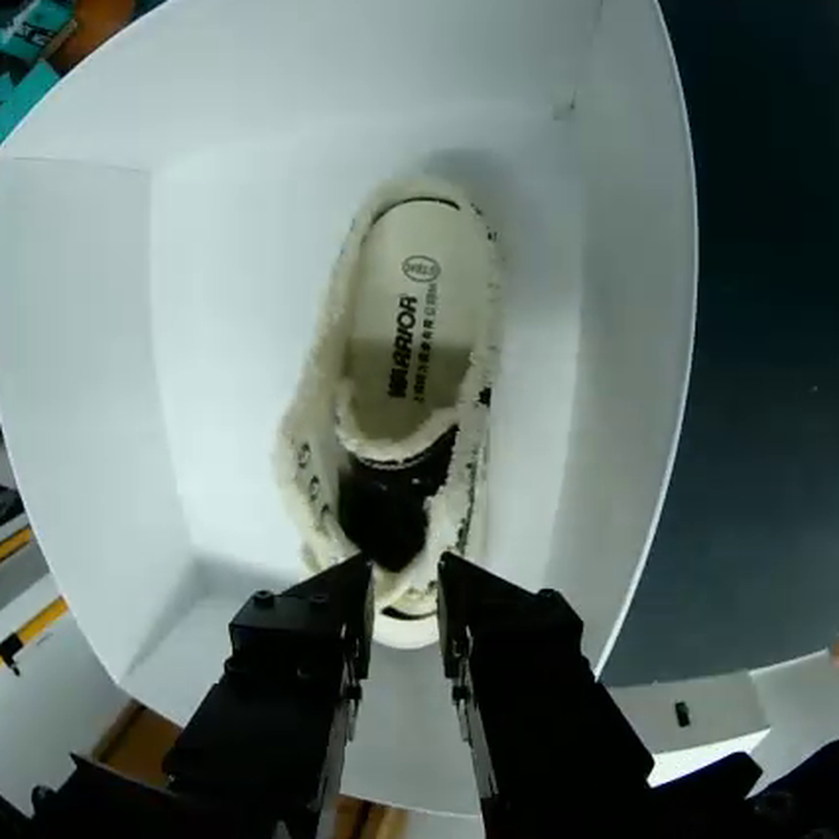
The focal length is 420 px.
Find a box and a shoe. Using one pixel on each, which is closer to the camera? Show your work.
Box: at (180, 192), depth ≈ 22.8 cm
Shoe: at (385, 424), depth ≈ 20.0 cm
Depths: 20.0 < 22.8
Closer: shoe
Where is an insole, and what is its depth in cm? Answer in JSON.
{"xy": [420, 300], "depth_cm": 18.8}
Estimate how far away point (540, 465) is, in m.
0.23
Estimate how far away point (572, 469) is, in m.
0.20
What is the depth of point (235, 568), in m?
0.32
